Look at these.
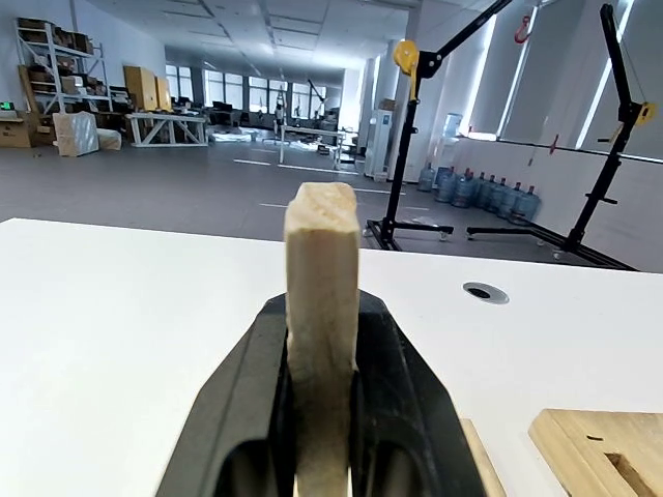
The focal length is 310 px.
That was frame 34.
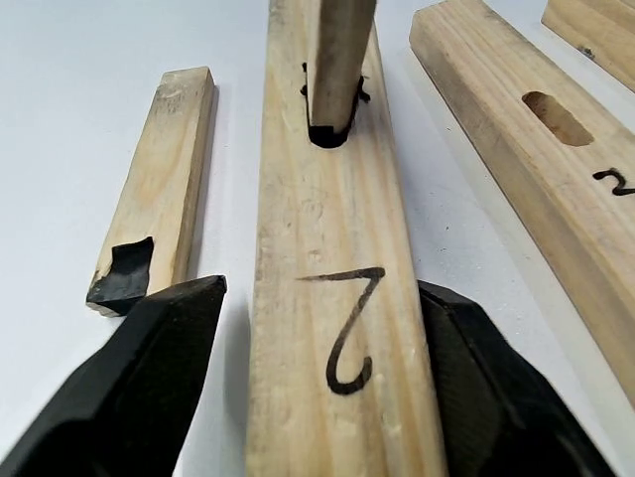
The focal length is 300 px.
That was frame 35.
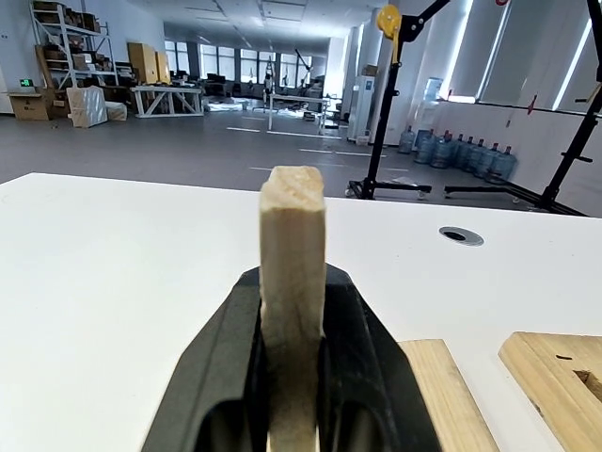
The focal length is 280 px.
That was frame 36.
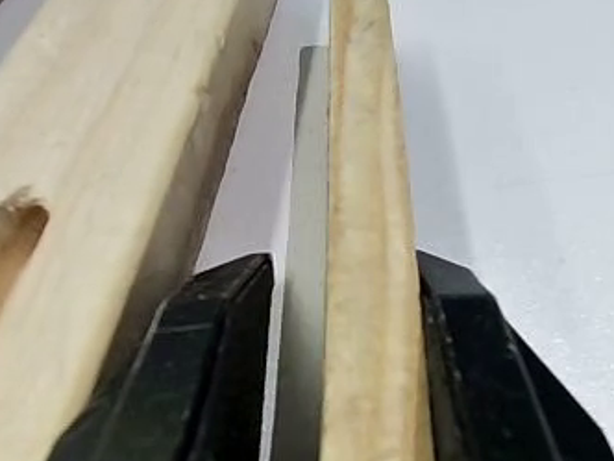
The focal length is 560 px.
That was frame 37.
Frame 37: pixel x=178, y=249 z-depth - 10 cm
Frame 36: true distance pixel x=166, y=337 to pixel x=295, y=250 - 19 cm
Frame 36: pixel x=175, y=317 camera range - 23 cm
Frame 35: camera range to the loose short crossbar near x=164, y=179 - 12 cm
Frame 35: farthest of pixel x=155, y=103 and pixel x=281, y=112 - pixel x=155, y=103
